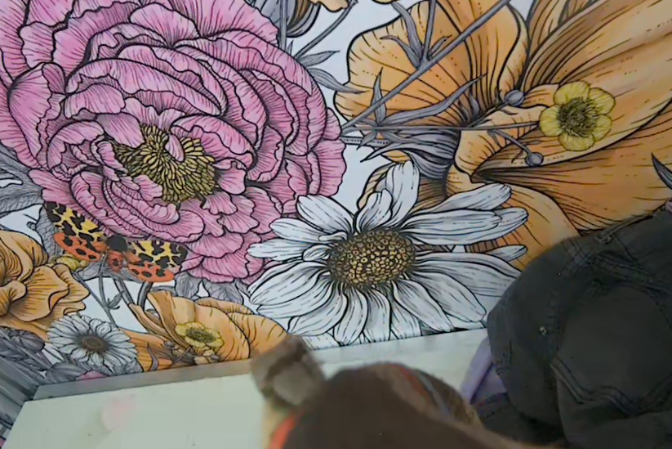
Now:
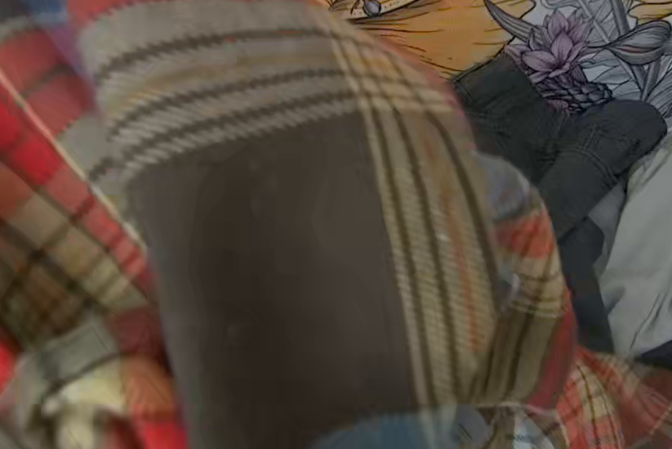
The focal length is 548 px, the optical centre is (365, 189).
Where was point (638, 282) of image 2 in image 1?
out of view
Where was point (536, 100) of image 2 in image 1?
out of view
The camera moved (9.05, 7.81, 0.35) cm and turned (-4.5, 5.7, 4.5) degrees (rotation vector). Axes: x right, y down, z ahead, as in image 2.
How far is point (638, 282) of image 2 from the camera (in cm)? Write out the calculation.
In image 1: out of view, so can't triangulate
Depth by eye ≈ 40.6 cm
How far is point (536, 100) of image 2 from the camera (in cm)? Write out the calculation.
In image 1: out of view, so can't triangulate
Depth by eye ≈ 54.9 cm
